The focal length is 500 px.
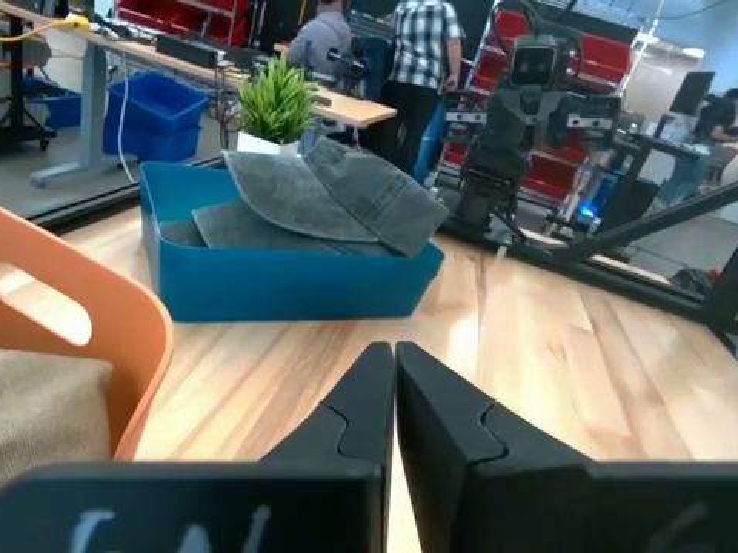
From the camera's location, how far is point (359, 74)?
2447 mm

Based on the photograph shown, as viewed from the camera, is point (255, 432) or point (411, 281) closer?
point (255, 432)

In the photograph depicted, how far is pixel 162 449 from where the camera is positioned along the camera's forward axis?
0.27m

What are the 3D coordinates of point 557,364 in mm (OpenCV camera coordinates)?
(182, 86, 487)

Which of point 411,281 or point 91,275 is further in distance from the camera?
point 411,281

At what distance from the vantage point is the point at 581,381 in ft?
1.54

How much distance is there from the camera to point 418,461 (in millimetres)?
84

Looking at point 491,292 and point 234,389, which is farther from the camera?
point 491,292

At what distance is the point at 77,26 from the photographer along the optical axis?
209.6cm

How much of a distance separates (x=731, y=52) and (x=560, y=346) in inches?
174.14

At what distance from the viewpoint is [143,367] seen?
178 mm

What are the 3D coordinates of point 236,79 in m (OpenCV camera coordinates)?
(-0.551, -0.816, 2.041)

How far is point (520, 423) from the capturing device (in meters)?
0.07

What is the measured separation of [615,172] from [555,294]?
10.929 feet

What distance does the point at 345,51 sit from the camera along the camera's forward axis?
241.0 cm

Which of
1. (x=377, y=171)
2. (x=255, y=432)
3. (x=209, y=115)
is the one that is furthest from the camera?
(x=209, y=115)

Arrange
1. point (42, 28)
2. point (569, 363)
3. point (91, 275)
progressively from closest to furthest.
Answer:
1. point (91, 275)
2. point (569, 363)
3. point (42, 28)

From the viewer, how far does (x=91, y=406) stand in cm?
16.6

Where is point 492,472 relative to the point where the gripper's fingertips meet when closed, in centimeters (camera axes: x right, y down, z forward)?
(0.8, 0.2, -5.4)

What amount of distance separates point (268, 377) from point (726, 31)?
4.73 m

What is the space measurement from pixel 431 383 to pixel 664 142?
3.94 m

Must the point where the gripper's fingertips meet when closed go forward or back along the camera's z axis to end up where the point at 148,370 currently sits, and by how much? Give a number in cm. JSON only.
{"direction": "forward", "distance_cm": 6.5}

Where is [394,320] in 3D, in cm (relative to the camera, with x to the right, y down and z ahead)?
(2.4, 4.2, 47.2)

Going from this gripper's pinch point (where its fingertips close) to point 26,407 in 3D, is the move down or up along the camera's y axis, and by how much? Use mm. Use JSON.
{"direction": "down", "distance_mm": 22}

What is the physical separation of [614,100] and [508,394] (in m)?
0.33

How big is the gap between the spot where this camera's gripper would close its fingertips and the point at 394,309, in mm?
360

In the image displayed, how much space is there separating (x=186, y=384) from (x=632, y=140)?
12.540 feet
